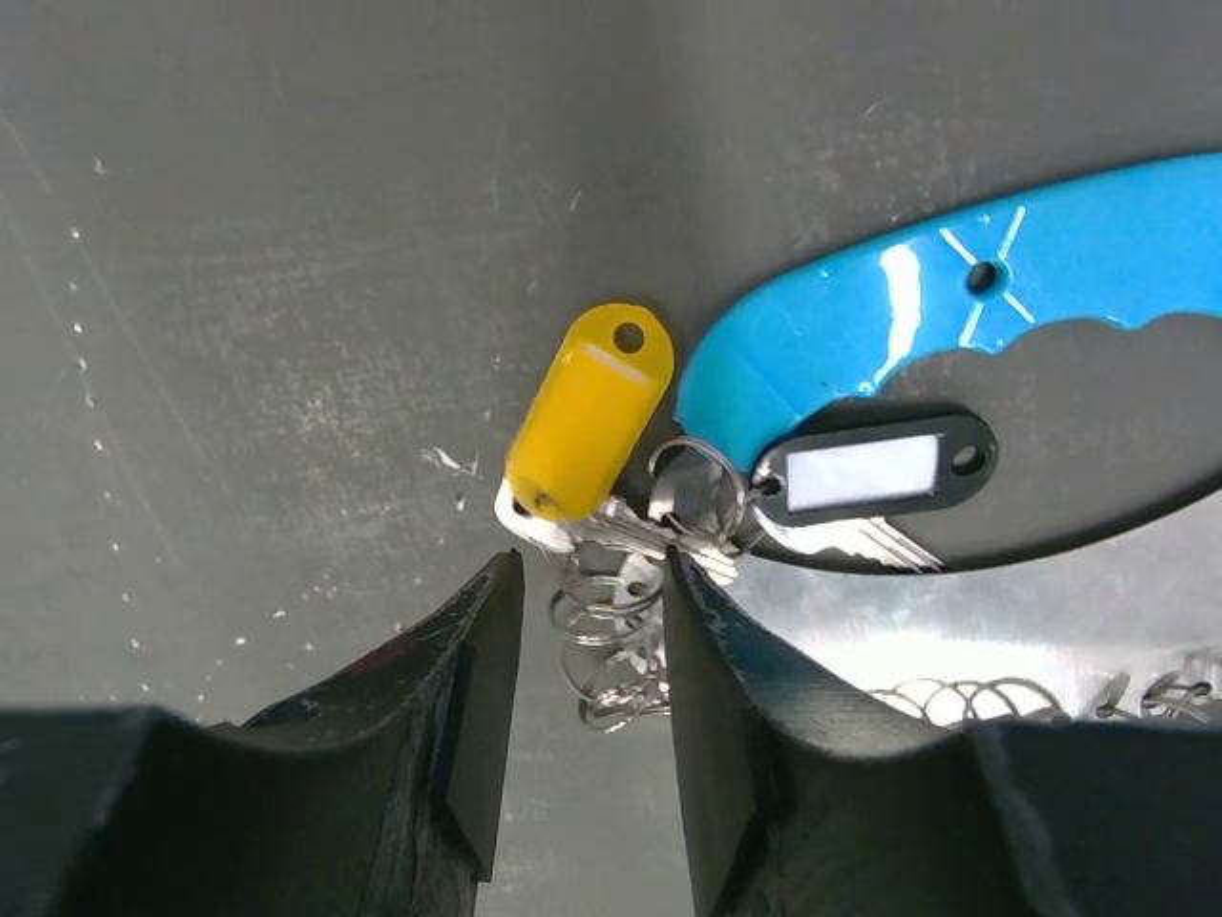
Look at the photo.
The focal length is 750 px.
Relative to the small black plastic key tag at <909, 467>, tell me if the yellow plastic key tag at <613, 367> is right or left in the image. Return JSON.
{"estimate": "left"}

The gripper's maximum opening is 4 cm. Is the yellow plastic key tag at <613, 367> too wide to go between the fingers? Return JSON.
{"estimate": false}

